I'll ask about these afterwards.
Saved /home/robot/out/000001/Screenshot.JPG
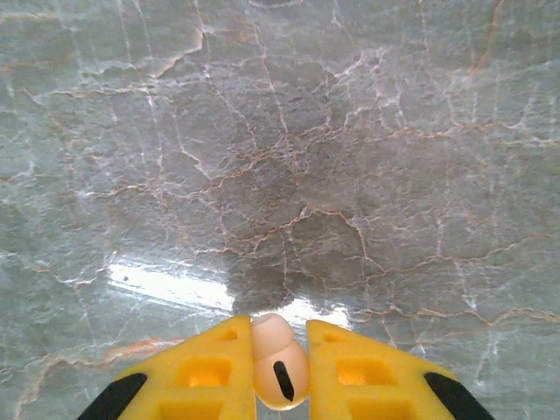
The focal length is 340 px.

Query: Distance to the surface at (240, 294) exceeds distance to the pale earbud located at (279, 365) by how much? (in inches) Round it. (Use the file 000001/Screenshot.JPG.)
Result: About 1 inch
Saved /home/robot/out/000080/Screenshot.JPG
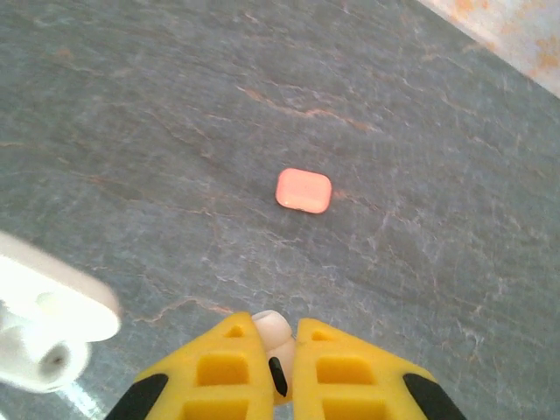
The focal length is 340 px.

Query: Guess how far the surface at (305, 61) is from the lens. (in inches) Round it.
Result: About 18 inches
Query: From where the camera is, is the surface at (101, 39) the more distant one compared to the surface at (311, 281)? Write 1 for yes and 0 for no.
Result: 1
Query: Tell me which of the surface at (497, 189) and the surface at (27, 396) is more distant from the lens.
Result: The surface at (497, 189)
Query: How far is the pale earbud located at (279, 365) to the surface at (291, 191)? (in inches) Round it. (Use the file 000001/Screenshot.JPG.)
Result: About 2 inches
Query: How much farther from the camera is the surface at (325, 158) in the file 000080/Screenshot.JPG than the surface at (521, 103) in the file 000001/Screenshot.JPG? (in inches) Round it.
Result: 12 inches
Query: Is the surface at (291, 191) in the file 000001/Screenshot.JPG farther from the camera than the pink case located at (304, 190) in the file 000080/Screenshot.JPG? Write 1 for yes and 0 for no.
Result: 0
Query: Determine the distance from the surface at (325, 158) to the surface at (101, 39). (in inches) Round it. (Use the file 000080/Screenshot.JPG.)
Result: About 13 inches
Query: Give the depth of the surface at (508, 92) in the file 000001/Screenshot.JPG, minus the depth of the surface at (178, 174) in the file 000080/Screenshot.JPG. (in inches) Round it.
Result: -11 inches
